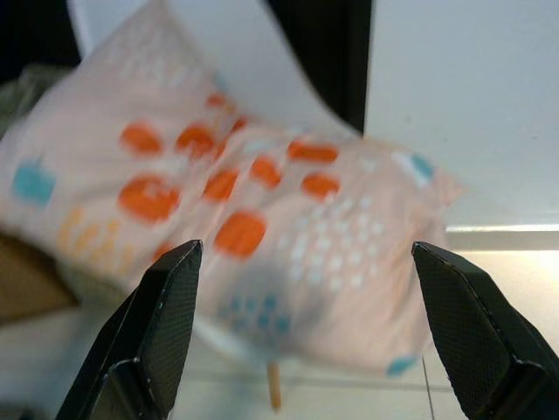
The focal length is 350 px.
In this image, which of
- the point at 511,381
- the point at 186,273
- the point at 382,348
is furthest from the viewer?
the point at 382,348

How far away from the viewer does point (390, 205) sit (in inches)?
15.87

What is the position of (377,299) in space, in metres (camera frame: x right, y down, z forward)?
(0.094, 0.090, 0.340)

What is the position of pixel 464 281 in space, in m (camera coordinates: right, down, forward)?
(0.044, 0.018, 0.085)

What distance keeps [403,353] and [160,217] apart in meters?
0.28

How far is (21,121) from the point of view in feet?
1.29

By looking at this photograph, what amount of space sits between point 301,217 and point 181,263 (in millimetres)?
299

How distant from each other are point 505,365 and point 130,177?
37.9 cm

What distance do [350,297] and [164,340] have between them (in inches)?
11.20

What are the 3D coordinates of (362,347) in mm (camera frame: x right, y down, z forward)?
(75, 128, 318)

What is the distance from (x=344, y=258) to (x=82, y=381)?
31.2 cm

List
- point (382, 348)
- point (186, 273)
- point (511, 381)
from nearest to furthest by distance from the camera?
point (511, 381) < point (186, 273) < point (382, 348)

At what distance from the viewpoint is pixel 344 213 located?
39.3cm

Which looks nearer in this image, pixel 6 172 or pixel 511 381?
pixel 511 381

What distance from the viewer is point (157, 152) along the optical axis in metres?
0.40

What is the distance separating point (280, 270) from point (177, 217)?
0.426ft

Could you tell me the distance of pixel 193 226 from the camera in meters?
0.39

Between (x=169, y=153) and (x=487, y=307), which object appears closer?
(x=487, y=307)

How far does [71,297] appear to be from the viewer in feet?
2.69

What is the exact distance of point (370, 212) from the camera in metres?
0.39

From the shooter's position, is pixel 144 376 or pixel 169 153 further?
pixel 169 153

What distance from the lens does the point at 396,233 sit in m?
0.38

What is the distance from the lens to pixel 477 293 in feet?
0.26
